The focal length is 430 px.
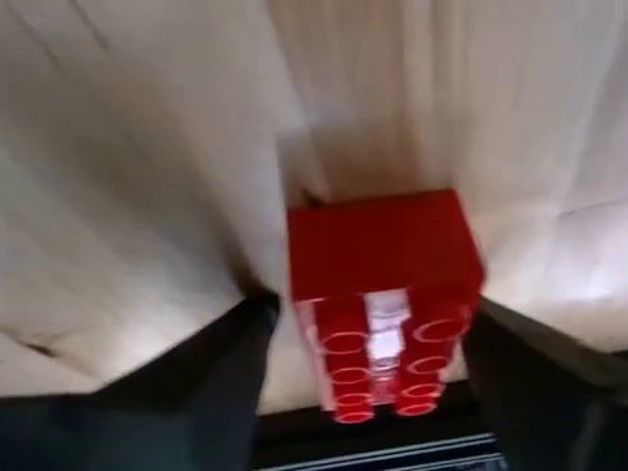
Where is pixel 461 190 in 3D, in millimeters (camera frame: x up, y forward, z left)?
(9, 84, -29)

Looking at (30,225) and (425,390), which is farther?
(425,390)

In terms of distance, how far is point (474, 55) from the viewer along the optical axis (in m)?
0.060

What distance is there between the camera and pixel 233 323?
0.086 metres

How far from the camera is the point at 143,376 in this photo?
0.065 m

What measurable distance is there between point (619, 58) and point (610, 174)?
2.9 cm

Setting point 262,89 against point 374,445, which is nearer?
point 262,89

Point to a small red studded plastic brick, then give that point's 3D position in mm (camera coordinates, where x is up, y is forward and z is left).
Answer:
(385, 301), at (-11, 71, -12)

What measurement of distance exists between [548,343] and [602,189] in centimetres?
3.7

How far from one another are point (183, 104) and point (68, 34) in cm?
1.6

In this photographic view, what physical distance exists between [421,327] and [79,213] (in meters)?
0.065

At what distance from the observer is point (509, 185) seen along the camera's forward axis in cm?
8.3

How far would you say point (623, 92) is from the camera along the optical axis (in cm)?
6.7

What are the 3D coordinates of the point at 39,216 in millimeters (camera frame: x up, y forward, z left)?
(3, 77, 49)

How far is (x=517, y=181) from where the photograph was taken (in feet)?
0.270

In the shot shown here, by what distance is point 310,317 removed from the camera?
0.240ft

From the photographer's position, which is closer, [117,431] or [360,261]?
[117,431]

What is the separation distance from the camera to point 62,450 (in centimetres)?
3.7
